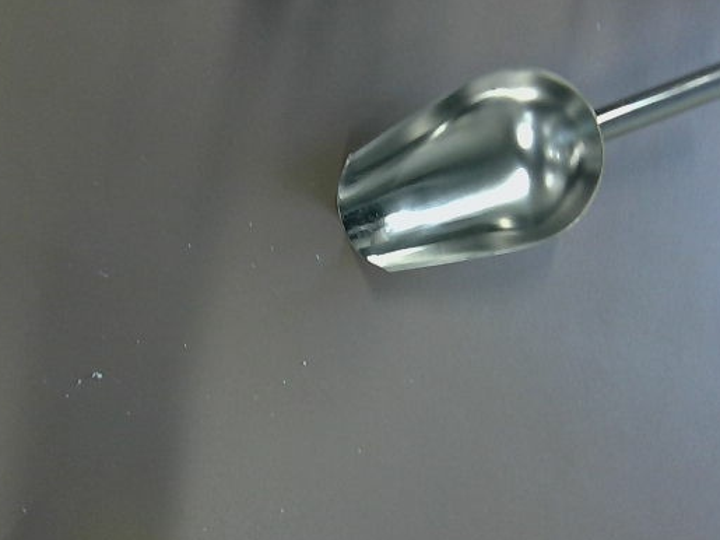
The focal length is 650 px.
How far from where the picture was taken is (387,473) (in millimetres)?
383

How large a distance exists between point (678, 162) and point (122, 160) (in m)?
0.338

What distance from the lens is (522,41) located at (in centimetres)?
40.2

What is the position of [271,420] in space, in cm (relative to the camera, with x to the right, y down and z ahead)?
(-5.2, 8.8, 37.6)

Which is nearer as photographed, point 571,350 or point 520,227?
point 520,227

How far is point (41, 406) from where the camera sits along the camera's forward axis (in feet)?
1.179

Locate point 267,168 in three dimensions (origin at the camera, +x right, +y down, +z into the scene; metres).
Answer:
(-0.054, -0.060, 0.380)

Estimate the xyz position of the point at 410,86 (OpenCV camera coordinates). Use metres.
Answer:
(0.030, -0.110, 0.393)

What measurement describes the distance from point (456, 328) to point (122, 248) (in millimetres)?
202

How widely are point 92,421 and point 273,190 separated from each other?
168mm

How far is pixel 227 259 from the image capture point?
37.6cm

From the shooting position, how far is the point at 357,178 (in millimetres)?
372

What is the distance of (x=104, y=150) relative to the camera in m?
0.369

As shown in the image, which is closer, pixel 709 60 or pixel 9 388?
pixel 9 388

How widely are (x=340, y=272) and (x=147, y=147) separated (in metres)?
0.133

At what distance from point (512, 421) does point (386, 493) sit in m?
0.087

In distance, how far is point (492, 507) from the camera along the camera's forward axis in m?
0.390

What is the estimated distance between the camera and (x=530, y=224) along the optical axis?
0.375 meters

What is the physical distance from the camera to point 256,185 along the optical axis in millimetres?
379

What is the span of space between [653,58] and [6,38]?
0.387 m

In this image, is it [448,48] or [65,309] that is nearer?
[65,309]
